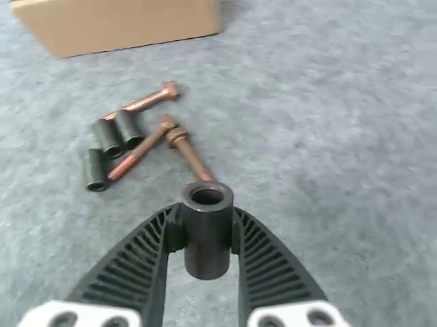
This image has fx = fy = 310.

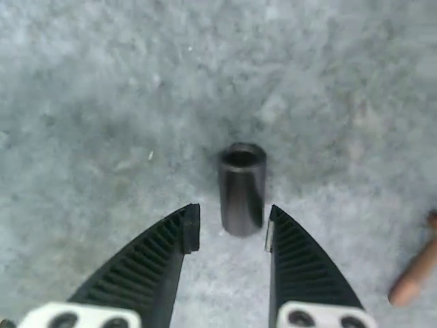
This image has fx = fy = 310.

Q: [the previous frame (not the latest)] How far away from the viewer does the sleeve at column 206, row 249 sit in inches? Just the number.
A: 4.7
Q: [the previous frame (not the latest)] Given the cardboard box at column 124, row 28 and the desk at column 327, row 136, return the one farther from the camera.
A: cardboard box
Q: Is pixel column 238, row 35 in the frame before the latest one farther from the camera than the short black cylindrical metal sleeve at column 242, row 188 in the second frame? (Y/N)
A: Y
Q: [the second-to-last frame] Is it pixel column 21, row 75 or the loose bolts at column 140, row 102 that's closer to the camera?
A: loose bolts at column 140, row 102
